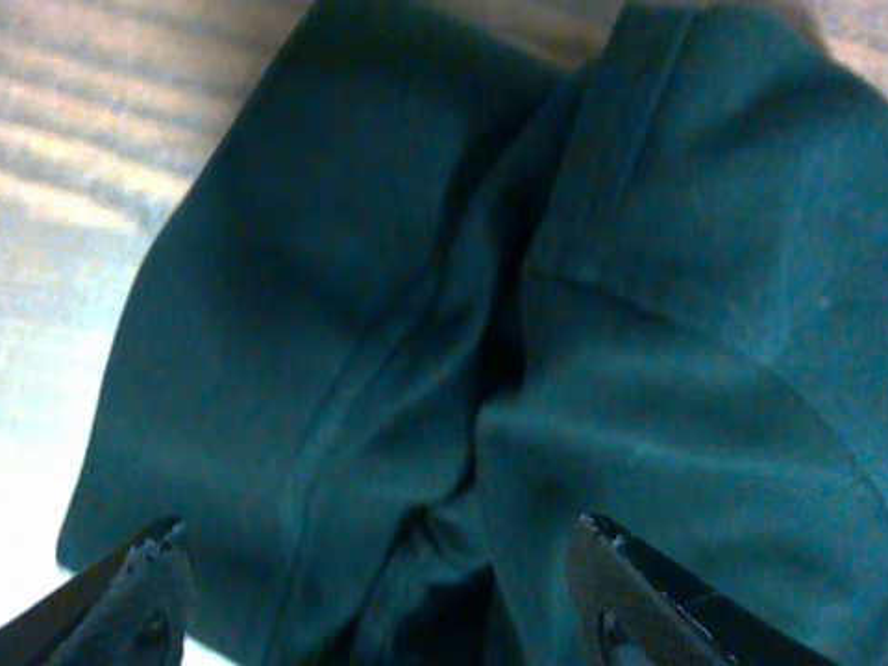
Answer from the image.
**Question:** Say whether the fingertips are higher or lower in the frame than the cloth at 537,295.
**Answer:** Lower

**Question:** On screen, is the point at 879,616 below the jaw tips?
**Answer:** Yep

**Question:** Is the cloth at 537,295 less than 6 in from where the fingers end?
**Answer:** Yep

